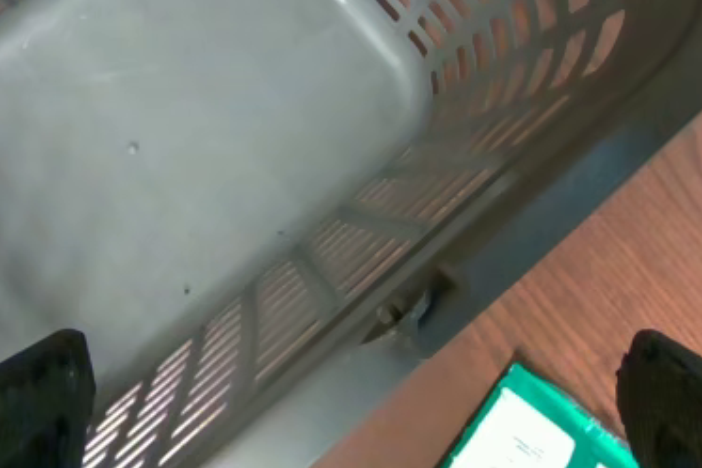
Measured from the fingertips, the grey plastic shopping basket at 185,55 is 13.9 inches away.
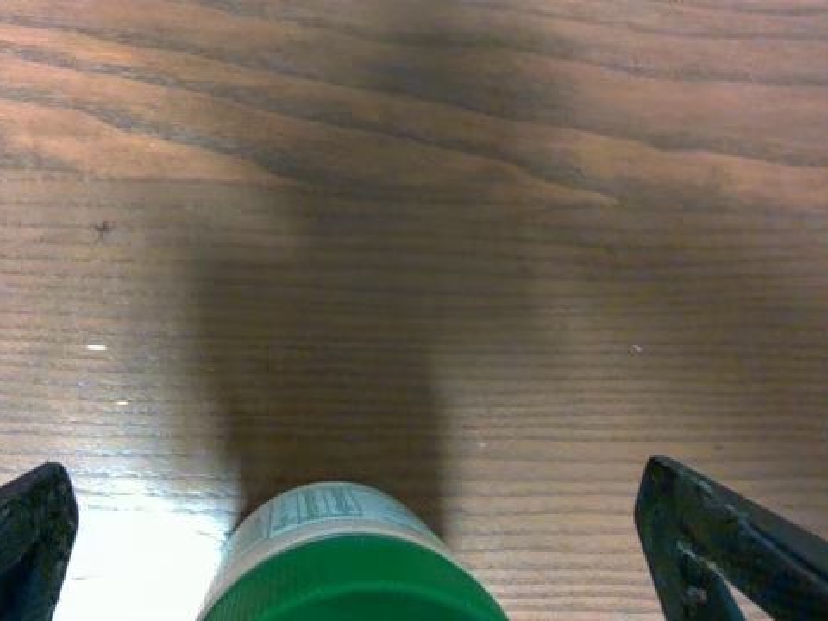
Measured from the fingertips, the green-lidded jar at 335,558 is 0.3 inches away.
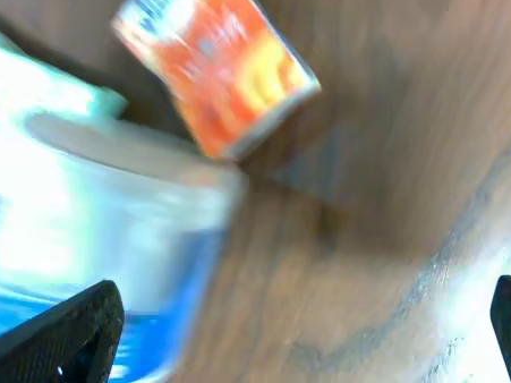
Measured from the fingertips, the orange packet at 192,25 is 4.4 inches away.
